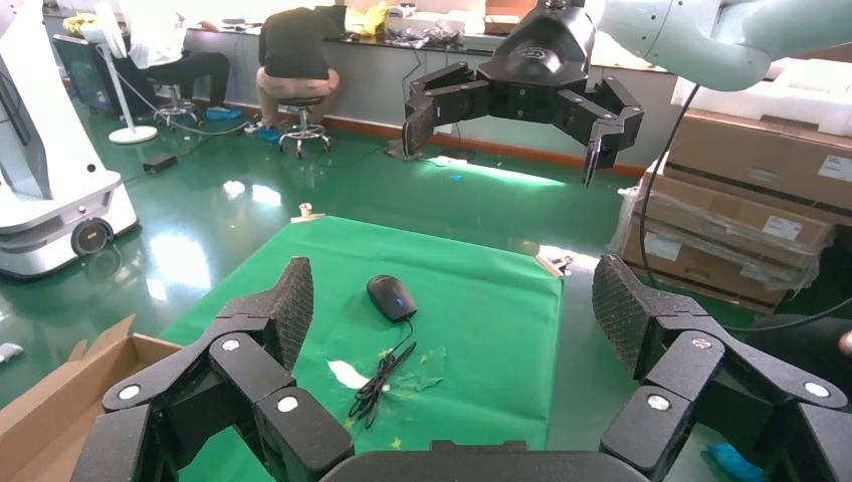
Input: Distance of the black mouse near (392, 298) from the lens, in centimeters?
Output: around 73.2cm
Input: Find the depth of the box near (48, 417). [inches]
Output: around 20.9in
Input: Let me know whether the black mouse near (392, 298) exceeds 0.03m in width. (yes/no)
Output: yes
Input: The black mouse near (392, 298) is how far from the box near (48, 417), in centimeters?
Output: around 46.8cm
